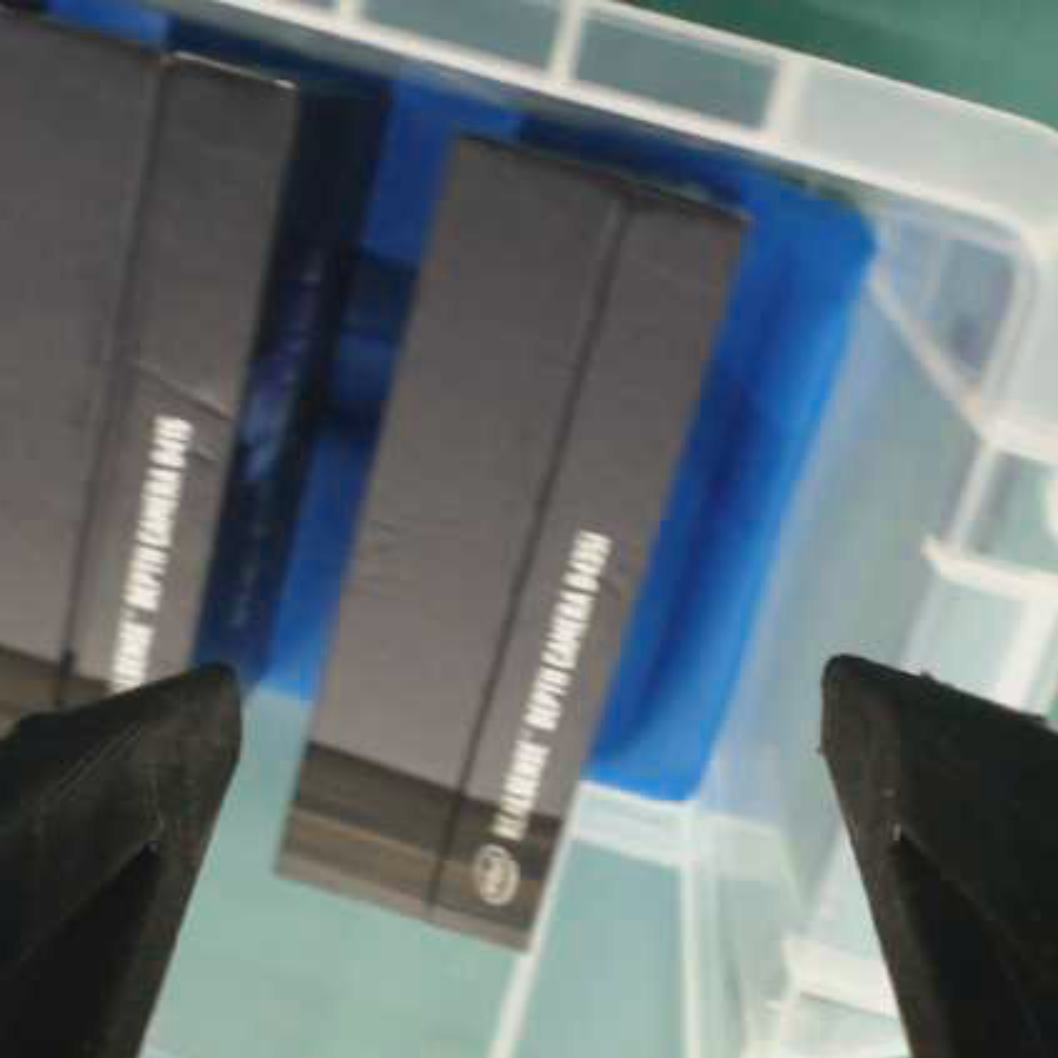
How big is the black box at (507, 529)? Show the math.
Physical size ≈ 14.1 cm
Edge pixels: (403, 909), (606, 174)
Size in the image = √((606 - 403)² + (909 - 174)²) = 763 px
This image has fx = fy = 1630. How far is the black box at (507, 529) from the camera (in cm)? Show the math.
Depth = focal length × physical size / size in the image = 1630 × 14.1 / 763 = 30.1 cm
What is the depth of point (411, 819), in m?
0.307
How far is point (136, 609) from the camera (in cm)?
30.2
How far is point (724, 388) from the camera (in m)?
0.359
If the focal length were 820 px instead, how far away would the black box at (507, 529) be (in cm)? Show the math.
Depth = focal length × physical size / size in the image = 820 × 14.1 / 763 = 15.2 cm
